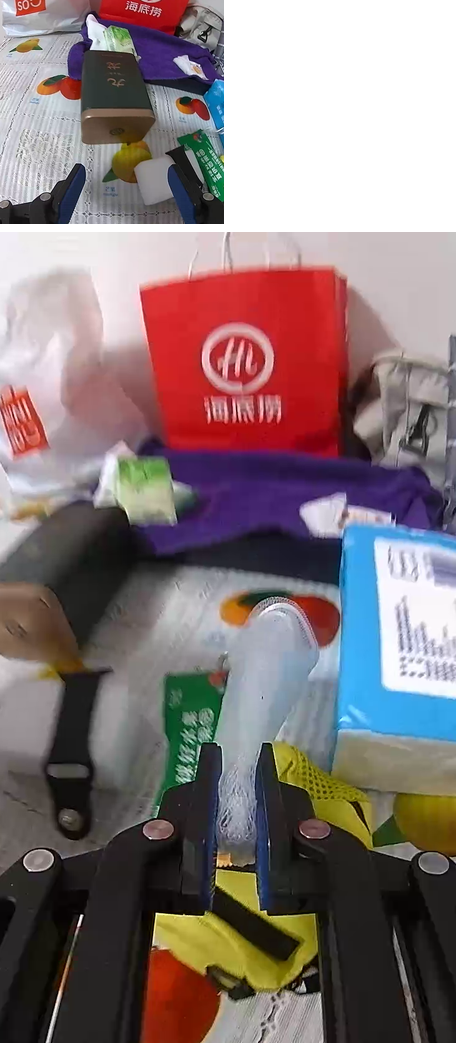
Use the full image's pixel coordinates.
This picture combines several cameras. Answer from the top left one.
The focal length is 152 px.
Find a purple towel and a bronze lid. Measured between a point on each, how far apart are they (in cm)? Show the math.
Purple towel: pixel (161, 54), depth ≈ 34.6 cm
Bronze lid: pixel (116, 126), depth ≈ 16.3 cm
Difference in the image plane ≈ 20.8 cm
Depth difference = 34.6 − 16.3 = 18.3 cm
Total distance = √(difference in the image plane² + depth difference²) = √(20.8² + 18.3²) = 27.7 cm
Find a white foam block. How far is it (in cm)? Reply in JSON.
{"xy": [154, 182], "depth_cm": 15.4}
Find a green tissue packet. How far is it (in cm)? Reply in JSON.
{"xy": [119, 38], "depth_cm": 24.5}
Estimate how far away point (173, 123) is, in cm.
24.4
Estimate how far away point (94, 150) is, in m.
0.189
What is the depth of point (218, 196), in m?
0.173
